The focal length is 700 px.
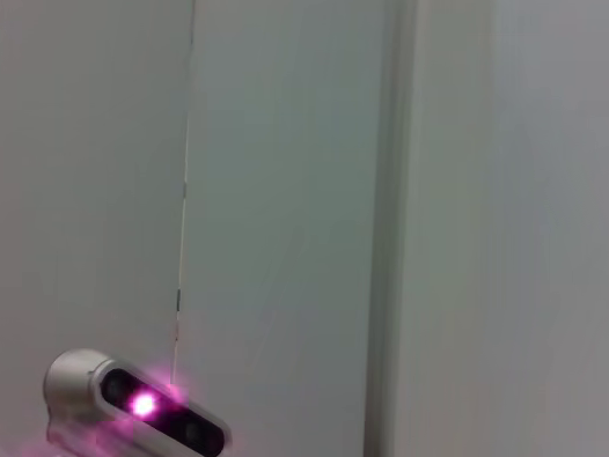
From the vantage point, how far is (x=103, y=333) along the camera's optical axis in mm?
1398

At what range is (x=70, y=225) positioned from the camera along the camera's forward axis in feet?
4.64

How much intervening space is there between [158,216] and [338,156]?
379mm

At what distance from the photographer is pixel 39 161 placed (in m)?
1.42

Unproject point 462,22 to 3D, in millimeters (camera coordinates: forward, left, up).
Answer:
(1046, -237, 309)

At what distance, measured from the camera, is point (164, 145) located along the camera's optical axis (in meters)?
1.42

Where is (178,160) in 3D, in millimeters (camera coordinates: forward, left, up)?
(1413, 251, 137)

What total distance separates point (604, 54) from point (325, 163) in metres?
0.76

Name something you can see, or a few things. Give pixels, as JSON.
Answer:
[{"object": "pink glowing light", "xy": [141, 405]}]

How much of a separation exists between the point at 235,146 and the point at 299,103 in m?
0.15

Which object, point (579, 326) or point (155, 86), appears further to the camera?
point (155, 86)

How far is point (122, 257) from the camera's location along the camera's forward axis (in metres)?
1.41

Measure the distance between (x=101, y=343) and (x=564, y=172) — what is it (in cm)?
98.7

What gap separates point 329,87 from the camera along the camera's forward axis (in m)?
1.39

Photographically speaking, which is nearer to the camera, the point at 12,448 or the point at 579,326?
the point at 579,326

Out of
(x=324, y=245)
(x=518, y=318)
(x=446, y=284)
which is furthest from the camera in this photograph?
(x=324, y=245)

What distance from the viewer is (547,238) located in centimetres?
75.9

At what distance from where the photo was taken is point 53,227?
1.42 metres
